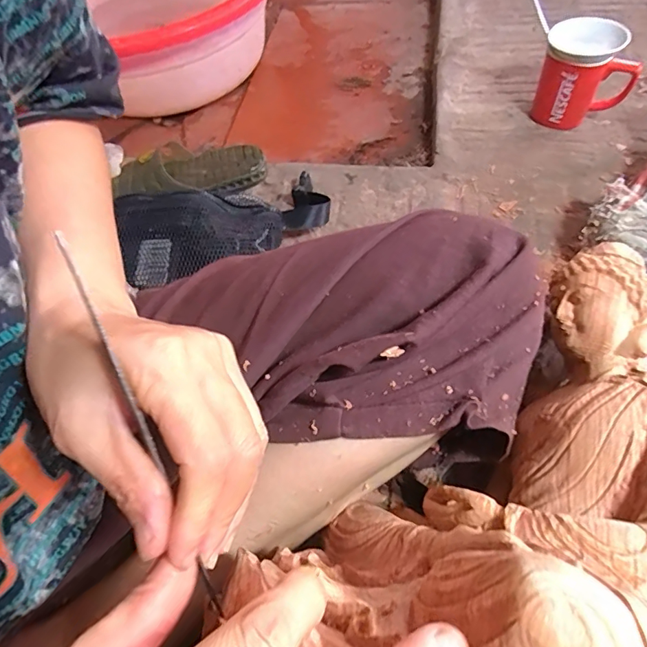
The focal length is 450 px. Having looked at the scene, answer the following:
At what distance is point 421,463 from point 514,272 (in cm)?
14.2

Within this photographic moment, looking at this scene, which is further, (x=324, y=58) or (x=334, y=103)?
(x=324, y=58)

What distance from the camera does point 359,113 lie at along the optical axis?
0.720 m

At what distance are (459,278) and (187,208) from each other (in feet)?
0.953

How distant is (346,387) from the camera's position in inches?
9.49

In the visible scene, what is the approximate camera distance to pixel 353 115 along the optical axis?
28.45 inches

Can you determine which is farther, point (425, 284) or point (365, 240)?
point (365, 240)

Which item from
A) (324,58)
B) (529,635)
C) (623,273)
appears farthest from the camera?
(324,58)

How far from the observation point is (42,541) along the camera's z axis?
237mm

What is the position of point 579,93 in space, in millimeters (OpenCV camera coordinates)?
(333, -300, 561)

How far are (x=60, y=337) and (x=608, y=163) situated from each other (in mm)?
629

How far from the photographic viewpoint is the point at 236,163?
587mm

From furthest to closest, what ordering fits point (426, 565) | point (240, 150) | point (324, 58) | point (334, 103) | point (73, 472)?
point (324, 58) > point (334, 103) > point (240, 150) > point (73, 472) > point (426, 565)

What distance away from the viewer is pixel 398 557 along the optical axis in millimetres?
221

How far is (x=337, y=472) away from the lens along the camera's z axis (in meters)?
0.254

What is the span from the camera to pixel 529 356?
26.7 cm

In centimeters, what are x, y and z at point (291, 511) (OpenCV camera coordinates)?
(-1.8, 10.9, 26.2)

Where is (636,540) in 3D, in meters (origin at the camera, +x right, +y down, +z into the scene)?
(0.129, 0.089, 0.182)

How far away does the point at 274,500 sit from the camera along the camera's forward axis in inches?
10.22

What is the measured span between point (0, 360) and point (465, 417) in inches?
8.80

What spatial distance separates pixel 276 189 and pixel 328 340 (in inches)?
15.34

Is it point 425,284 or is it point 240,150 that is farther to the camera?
point 240,150

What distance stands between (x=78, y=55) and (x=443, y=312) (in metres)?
0.250
